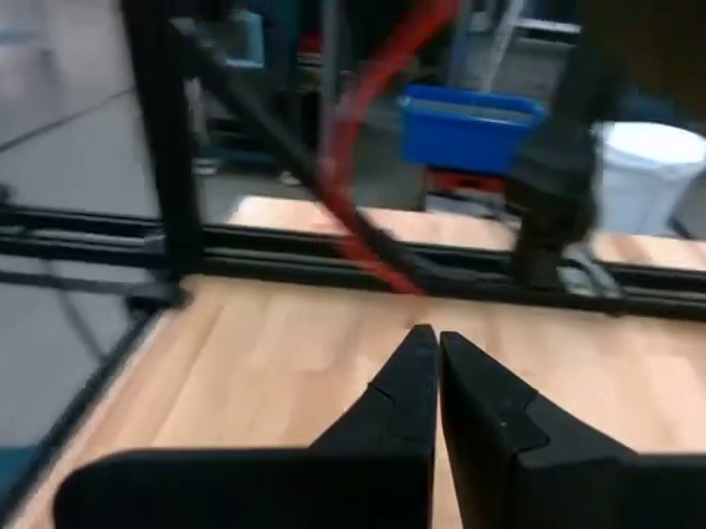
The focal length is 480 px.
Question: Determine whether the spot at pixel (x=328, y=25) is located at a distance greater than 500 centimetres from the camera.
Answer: No

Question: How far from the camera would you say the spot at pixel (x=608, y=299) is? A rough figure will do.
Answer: 46 centimetres

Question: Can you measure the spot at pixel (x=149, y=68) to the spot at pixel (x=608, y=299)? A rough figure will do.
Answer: 46 centimetres

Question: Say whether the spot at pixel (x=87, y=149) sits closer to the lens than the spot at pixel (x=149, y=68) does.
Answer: No

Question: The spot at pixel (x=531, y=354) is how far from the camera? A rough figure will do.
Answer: 42 centimetres

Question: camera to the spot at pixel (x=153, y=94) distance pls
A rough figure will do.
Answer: 40 centimetres

